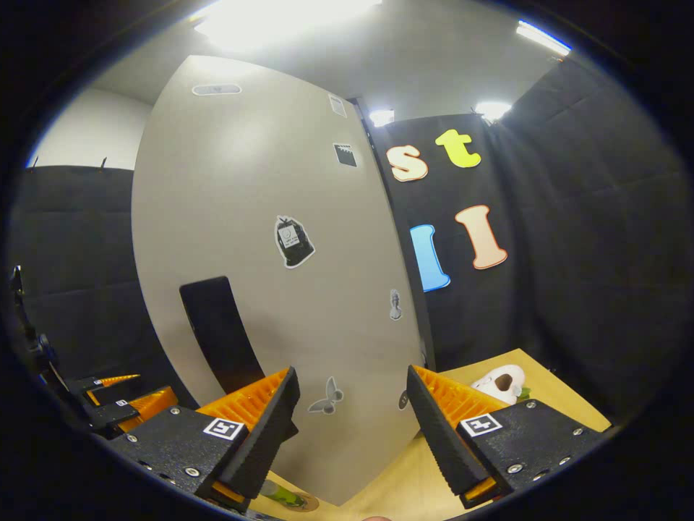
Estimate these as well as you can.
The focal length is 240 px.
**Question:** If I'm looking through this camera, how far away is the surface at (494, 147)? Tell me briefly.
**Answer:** Estimated at 901 millimeters.

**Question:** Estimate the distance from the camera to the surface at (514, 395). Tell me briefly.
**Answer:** Around 381 millimeters.

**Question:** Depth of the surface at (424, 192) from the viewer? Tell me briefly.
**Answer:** It's roughly 1021 millimeters from the lens.

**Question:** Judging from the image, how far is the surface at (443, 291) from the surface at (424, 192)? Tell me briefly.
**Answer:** approx 527 millimeters

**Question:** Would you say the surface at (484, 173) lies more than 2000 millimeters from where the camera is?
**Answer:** no

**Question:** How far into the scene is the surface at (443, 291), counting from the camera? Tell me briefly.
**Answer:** I'd say 921 millimeters.

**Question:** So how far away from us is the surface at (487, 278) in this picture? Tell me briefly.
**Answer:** I'd estimate 871 millimeters.

